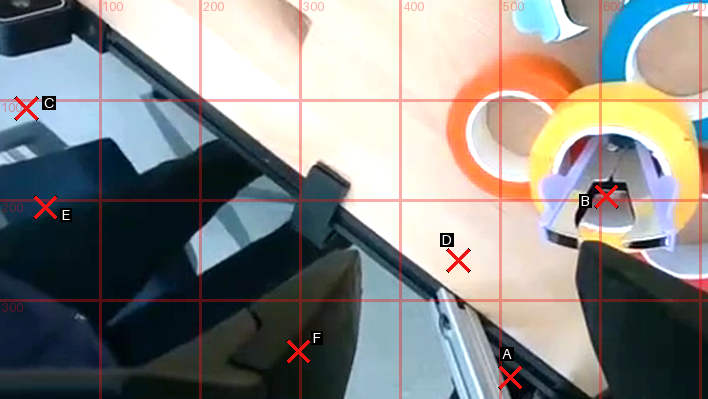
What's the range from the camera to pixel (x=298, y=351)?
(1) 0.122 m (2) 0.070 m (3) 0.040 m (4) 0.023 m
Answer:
(2)
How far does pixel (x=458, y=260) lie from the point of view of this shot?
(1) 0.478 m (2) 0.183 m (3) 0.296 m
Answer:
(3)
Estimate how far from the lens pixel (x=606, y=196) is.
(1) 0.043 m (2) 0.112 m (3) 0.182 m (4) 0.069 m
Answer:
(3)
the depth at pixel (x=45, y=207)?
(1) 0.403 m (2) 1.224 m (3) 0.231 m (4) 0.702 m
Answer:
(2)
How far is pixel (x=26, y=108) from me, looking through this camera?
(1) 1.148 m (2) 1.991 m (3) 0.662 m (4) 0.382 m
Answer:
(2)
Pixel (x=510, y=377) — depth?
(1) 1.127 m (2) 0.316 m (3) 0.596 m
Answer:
(2)
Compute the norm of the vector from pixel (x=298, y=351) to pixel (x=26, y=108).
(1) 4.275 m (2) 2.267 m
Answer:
(2)
